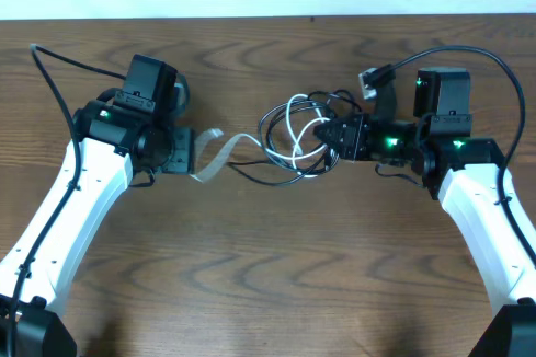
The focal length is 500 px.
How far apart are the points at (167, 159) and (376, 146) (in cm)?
28.9
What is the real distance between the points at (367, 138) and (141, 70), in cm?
32.8
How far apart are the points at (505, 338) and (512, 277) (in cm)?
5.9
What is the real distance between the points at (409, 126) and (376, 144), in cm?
4.7
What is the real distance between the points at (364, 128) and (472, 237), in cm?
22.6
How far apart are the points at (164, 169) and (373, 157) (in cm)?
29.4
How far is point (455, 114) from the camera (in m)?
0.602
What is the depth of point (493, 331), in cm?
43.7
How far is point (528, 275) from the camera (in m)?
0.442
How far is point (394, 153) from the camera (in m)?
0.675
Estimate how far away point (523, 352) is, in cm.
41.1
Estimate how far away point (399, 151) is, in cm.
67.4
